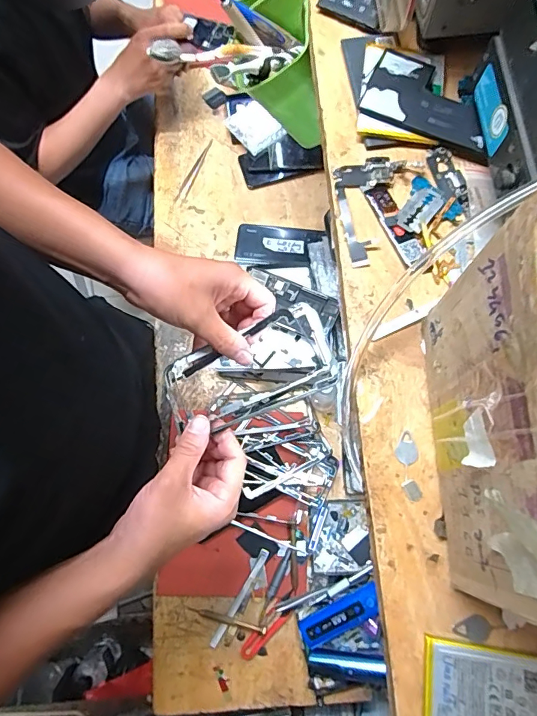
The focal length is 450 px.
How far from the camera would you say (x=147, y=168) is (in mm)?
1039

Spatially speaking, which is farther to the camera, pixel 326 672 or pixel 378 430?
pixel 326 672

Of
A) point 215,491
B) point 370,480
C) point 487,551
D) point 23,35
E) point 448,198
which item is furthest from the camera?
point 23,35

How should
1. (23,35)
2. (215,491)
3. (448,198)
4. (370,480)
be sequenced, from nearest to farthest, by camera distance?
(370,480) < (448,198) < (215,491) < (23,35)

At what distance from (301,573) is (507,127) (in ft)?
1.859

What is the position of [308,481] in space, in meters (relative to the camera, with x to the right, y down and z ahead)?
(0.057, 0.177, 0.648)

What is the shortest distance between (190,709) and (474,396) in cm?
59.7

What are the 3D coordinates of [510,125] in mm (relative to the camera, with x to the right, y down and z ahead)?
(163, -156, 304)

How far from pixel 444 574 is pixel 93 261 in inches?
13.54

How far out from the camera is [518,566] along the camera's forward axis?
0.598 ft

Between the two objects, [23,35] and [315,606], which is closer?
[315,606]

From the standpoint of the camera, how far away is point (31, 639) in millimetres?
328

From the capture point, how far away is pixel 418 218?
0.331 m

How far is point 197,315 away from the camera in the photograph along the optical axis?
1.244 ft

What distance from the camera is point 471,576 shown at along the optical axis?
9.08 inches

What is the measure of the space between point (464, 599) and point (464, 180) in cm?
28.7

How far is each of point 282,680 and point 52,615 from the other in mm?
387

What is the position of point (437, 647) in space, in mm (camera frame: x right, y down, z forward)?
(94, 161, 251)

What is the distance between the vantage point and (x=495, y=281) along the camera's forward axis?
205 mm

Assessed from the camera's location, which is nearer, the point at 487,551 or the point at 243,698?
the point at 487,551

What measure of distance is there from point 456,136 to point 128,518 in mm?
398

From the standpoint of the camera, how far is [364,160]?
1.156 feet

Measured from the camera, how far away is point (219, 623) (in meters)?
0.612
